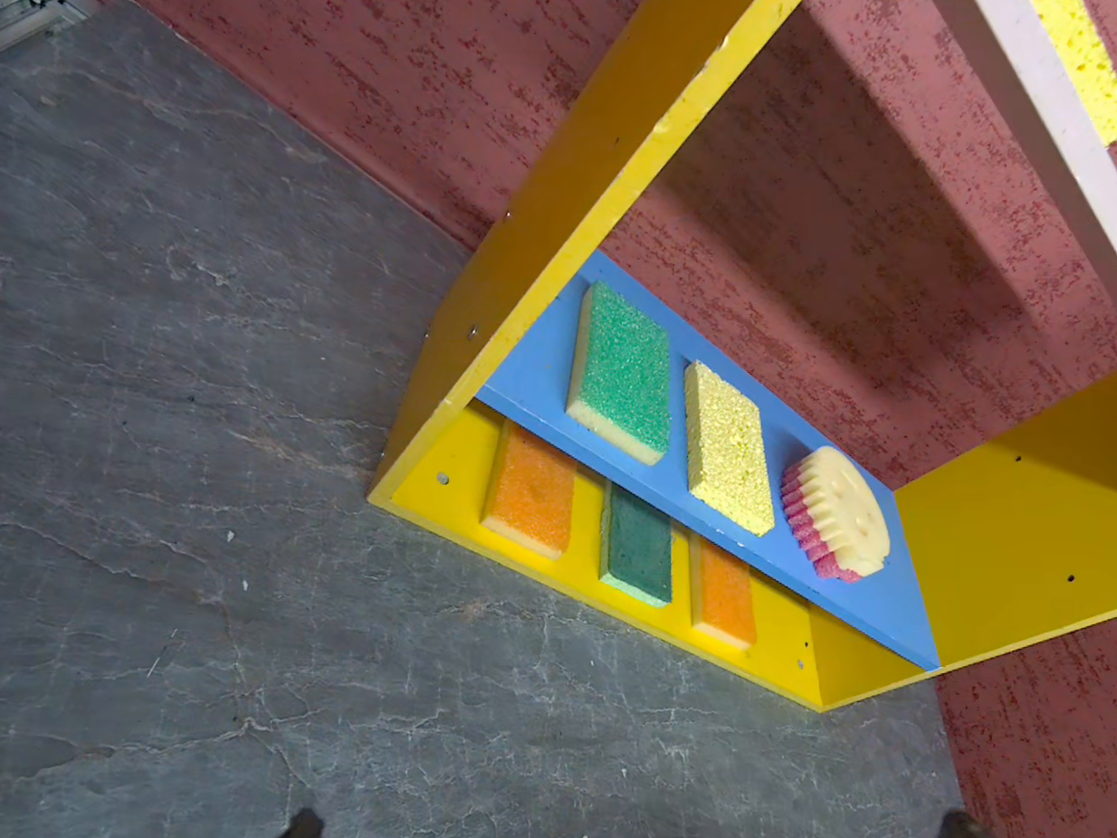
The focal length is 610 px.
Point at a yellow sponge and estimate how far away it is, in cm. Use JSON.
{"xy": [724, 424], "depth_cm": 47.2}
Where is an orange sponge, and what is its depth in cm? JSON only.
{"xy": [531, 489], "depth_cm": 48.5}
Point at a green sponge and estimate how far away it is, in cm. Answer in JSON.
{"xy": [622, 372], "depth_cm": 40.0}
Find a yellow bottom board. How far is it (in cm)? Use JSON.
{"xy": [809, 658], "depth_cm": 67.6}
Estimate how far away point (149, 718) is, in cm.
29.6
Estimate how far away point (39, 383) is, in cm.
32.6
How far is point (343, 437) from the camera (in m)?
0.43
